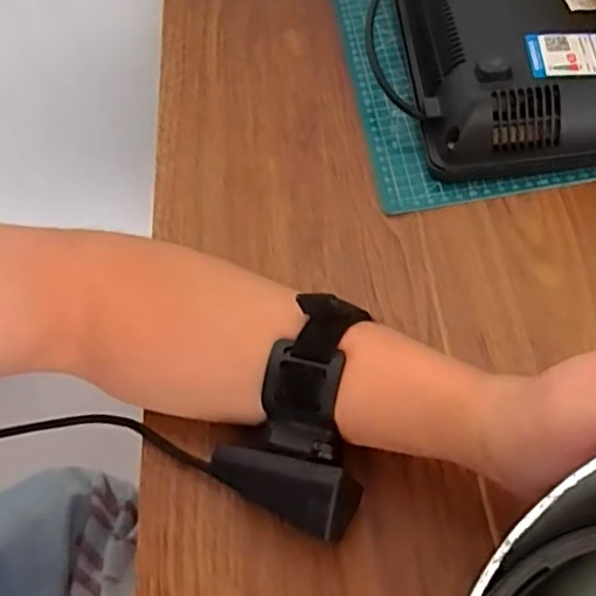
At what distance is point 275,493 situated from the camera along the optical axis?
337 mm

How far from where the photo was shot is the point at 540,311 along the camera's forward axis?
402 mm

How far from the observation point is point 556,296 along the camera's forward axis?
0.407 metres

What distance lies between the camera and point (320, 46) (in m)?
0.559

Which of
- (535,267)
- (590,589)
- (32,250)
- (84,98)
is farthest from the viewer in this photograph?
(84,98)

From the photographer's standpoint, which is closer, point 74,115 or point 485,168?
point 485,168

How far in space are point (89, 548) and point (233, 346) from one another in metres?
0.222

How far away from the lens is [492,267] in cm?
42.3

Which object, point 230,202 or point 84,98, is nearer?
point 230,202

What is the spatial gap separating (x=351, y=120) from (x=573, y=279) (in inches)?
7.95

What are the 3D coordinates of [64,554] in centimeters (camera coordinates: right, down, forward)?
(-14.1, 15.6, 47.0)

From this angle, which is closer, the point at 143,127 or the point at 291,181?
the point at 291,181

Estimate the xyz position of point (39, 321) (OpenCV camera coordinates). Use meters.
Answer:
(-0.115, 0.009, 0.331)

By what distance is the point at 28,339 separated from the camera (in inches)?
13.25

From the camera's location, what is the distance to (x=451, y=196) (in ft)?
1.490

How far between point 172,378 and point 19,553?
19.2 centimetres

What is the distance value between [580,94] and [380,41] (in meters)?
0.183

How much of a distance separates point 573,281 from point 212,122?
29.0cm

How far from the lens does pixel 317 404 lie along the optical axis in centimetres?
32.1

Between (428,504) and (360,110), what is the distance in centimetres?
29.0

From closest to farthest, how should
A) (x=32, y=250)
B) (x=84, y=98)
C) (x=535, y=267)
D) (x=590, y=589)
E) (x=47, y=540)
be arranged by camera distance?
(x=590, y=589) → (x=32, y=250) → (x=535, y=267) → (x=47, y=540) → (x=84, y=98)

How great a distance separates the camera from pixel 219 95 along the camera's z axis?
0.536 m

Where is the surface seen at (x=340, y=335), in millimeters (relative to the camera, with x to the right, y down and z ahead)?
(21, 17, 331)
